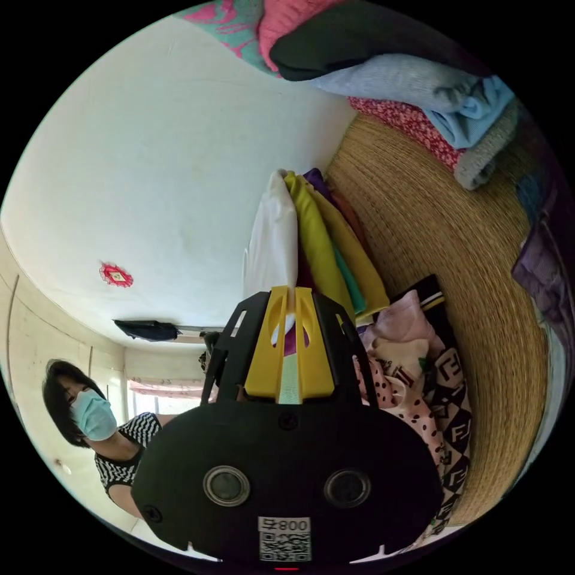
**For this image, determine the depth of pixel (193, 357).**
I'd estimate 239.8 centimeters.

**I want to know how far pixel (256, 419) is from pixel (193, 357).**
About 299.3 centimeters apart.

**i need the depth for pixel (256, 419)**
4.5 centimeters from the camera.

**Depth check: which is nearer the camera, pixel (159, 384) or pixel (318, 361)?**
Pixel (318, 361), by the look of it.

